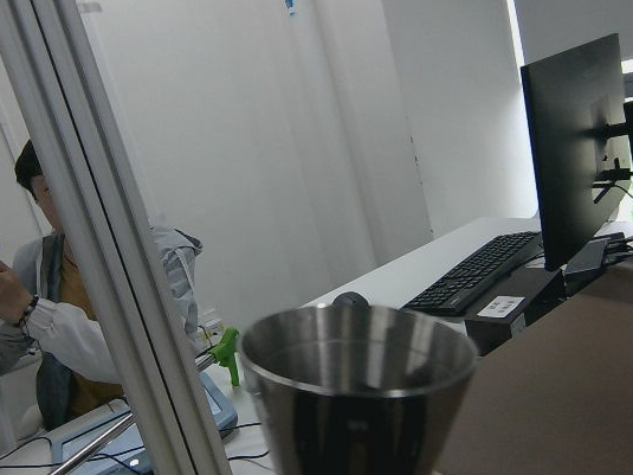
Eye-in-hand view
the spot at pixel x=337, y=71 depth (from camera) ... 248cm
the spot at pixel x=458, y=310 camera distance ... 109cm
far object the spot at pixel x=128, y=341 vs the spot at pixel x=269, y=146 ... the spot at pixel x=269, y=146
the spot at pixel x=472, y=294 depth (from camera) ... 113cm
farther of the spot at pixel x=393, y=283 and the spot at pixel x=273, y=241 ... the spot at pixel x=273, y=241
line length the spot at pixel x=269, y=146 to the spot at pixel x=472, y=294 ... 179cm
est. distance the spot at pixel x=393, y=283 to the spot at pixel x=458, y=310 ... 30cm
